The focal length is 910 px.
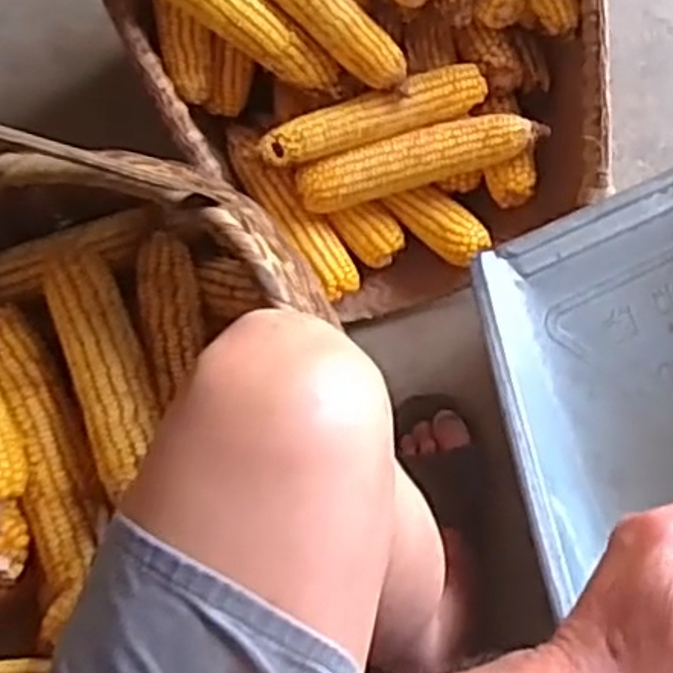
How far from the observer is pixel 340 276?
0.861 m

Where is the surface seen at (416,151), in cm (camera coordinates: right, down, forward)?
(7.3, -16.9, 81.5)

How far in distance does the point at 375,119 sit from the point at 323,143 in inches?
2.01

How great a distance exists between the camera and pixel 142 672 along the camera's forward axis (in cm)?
39.0

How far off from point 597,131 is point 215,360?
508 mm

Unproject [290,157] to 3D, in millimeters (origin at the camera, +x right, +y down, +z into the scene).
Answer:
(-40, -161, 815)

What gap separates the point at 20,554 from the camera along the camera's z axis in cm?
71.5

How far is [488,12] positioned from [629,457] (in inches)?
16.57

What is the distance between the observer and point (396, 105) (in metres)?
0.803

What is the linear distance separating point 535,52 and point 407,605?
1.871 feet

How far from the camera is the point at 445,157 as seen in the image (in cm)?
81.2

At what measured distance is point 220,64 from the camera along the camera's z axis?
832mm

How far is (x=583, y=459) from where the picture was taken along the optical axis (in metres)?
0.782

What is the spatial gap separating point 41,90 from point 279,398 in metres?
0.779

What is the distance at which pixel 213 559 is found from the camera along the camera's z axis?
0.391 meters

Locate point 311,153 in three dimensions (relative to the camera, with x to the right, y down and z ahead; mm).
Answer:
(-21, -165, 815)

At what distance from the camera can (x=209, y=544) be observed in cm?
39.1
